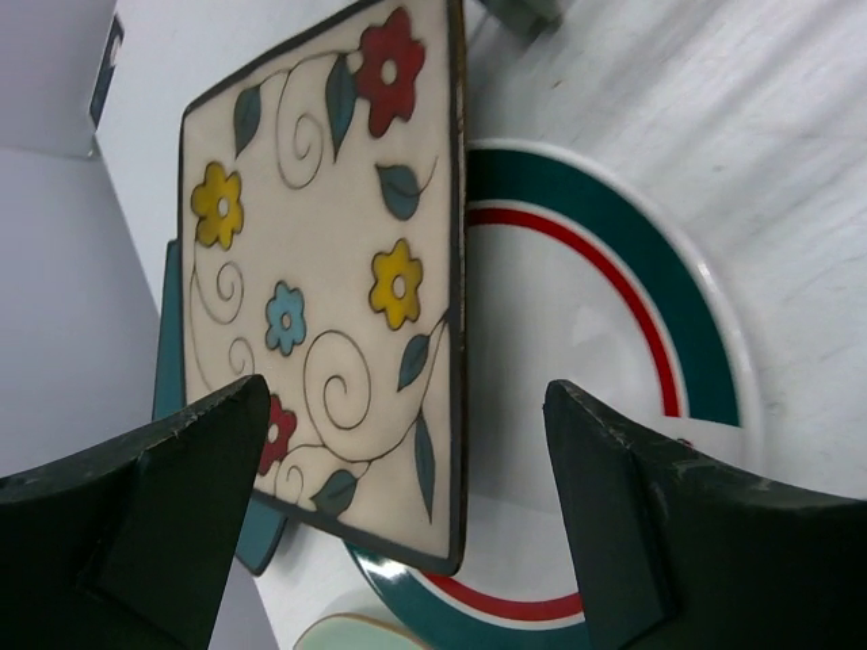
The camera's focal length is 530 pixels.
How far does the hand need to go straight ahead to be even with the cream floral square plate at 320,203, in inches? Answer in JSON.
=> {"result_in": 4.4}
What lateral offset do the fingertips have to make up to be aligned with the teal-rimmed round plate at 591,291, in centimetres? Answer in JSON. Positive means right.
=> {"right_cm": 6.2}
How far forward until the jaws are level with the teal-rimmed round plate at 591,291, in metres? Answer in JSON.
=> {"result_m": 0.044}
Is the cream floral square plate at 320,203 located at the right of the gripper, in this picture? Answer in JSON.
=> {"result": false}
